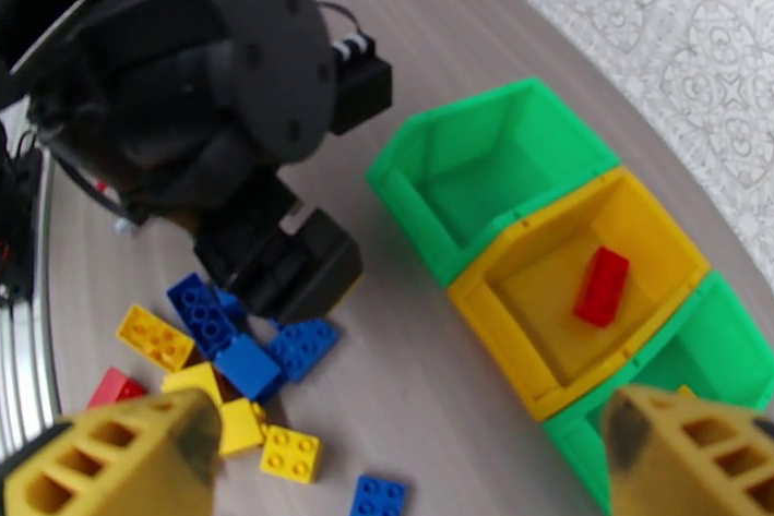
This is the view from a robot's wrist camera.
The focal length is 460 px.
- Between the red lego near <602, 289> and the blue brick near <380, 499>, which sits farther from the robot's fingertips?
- the red lego
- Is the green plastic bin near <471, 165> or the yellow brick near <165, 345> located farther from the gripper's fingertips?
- the green plastic bin
